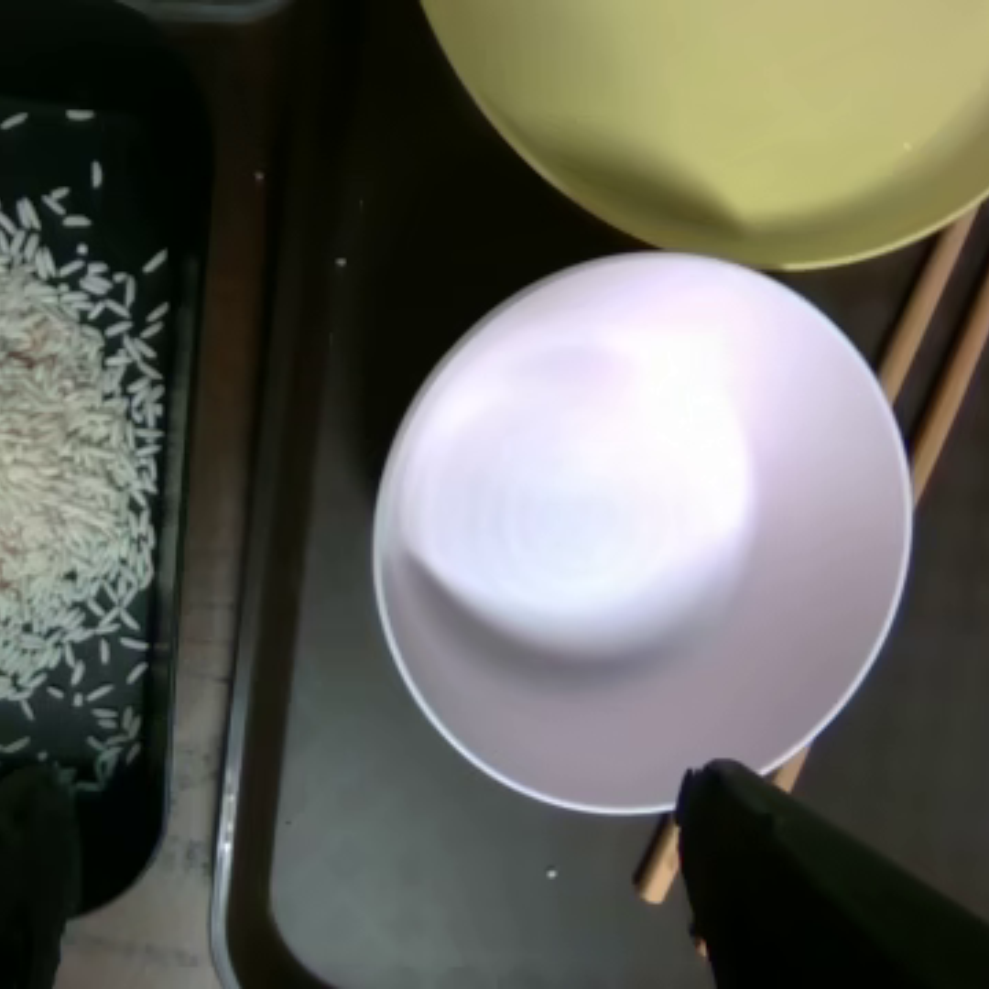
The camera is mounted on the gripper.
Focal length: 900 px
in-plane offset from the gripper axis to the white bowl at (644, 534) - 2.8in to the right; 1.6in down
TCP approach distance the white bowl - 5.3in
